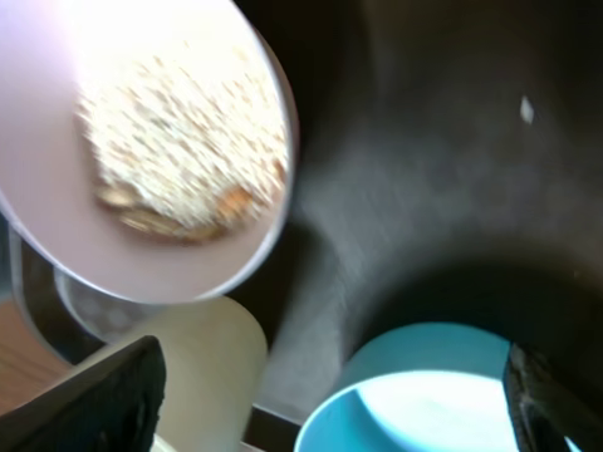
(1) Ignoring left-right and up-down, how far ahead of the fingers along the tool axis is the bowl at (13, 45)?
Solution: 0.08 m from the fingertips.
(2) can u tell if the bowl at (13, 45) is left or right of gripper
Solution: Should be left.
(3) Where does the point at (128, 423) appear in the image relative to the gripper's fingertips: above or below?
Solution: In the image, the point at (128, 423) is below the gripper's fingertips.
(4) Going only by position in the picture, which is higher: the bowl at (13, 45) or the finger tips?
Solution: In the picture, the bowl at (13, 45) appears higher than the finger tips.
